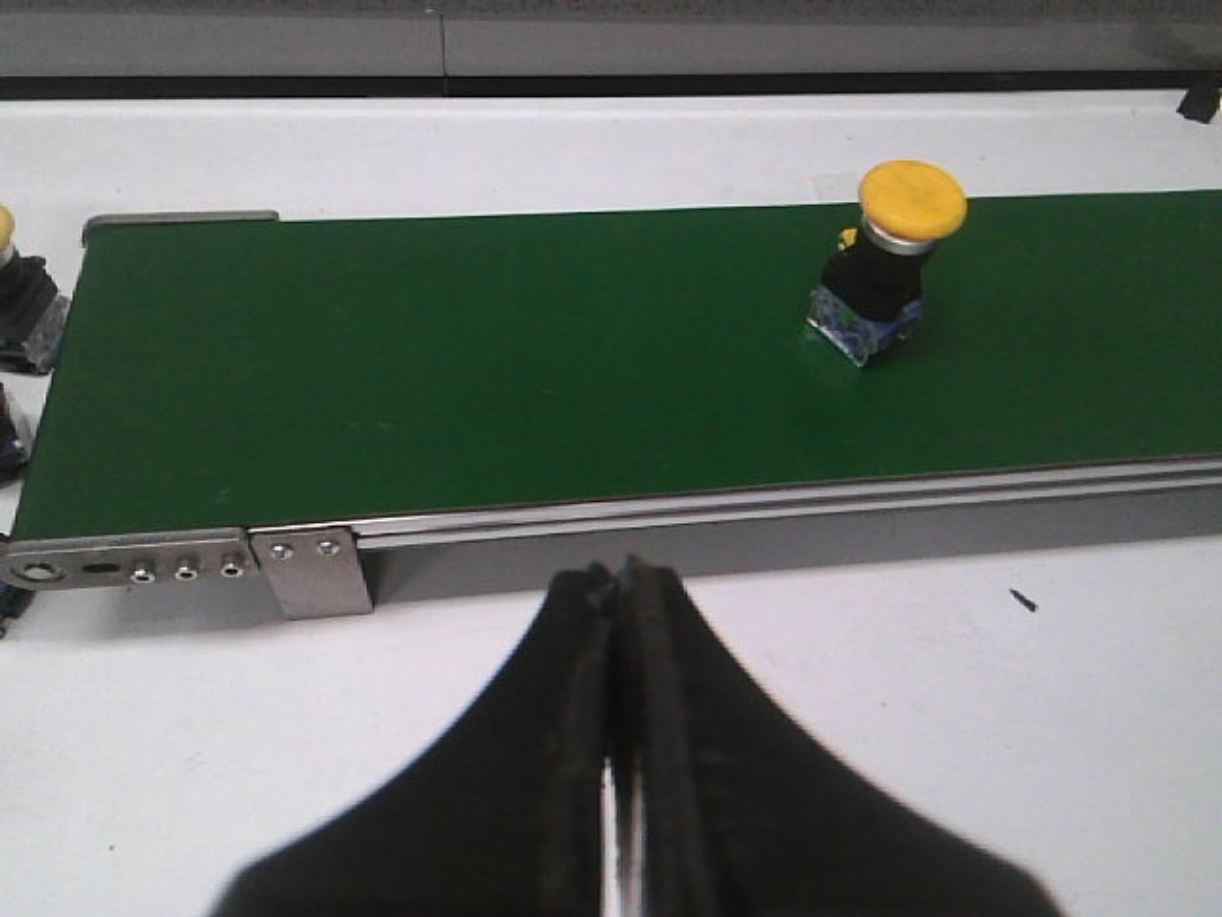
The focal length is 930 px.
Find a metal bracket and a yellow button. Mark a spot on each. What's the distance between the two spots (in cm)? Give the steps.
Metal bracket: at (312, 564), depth ≈ 33.6 cm
Yellow button: at (913, 201), depth ≈ 33.2 cm
Gap in the image plane ≈ 24.9 cm
Depth gap = 33.6 − 33.2 = 0.4 cm
Distance = √(gap in the image plane² + depth gap²) = √(24.9² + 0.4²) = 24.9 cm
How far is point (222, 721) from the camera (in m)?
0.348
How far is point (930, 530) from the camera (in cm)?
42.0
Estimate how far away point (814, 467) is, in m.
0.349
